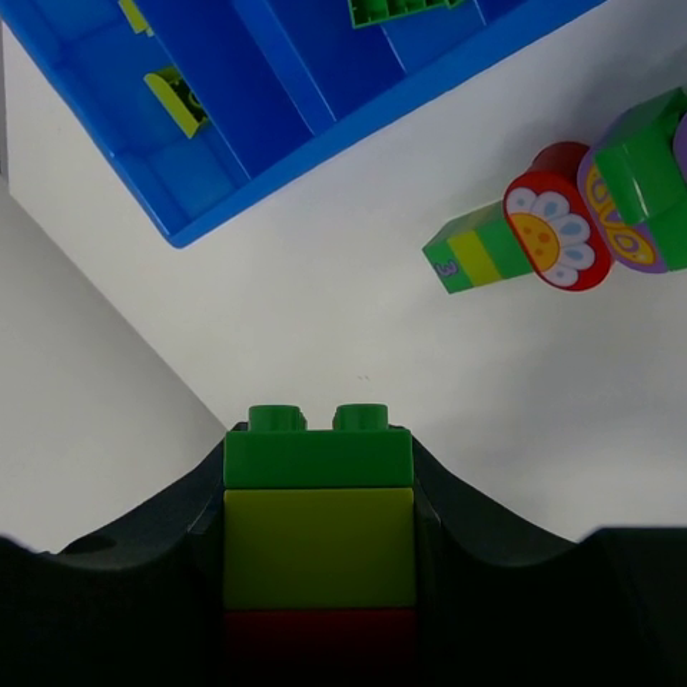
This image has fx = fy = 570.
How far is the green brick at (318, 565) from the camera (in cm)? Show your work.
Physical size ≈ 1.8 cm
Endpoints: (318, 489), (319, 607)
Apparent size = √((319 - 318)² + (607 - 489)²) = 118 px
Distance = focal length · physical size / apparent size = 570 · 1.8 / 118 = 8.7 cm
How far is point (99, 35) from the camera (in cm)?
35.0
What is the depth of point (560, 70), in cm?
23.9
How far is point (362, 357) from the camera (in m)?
0.475
